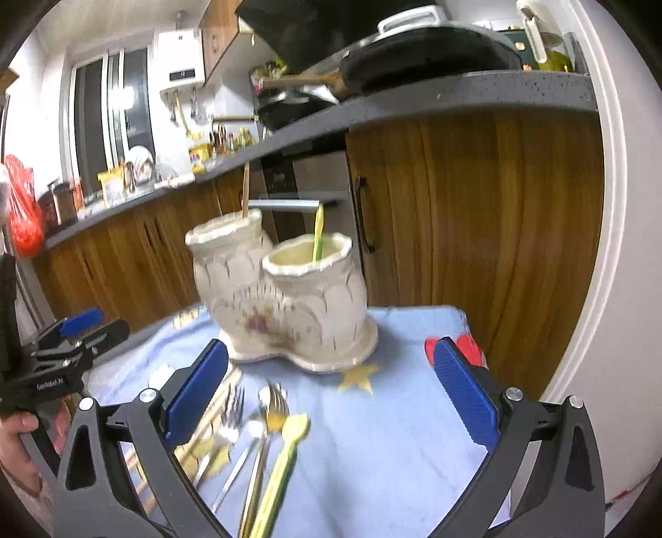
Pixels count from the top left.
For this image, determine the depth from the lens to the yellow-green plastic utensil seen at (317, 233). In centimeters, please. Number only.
24.5
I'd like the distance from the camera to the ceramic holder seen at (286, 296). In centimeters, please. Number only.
20.1
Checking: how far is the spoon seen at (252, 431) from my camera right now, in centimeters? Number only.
18.6
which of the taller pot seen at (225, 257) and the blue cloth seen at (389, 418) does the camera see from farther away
taller pot
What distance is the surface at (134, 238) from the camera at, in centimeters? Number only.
103.2
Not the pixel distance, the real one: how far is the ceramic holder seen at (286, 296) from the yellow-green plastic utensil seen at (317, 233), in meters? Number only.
0.075
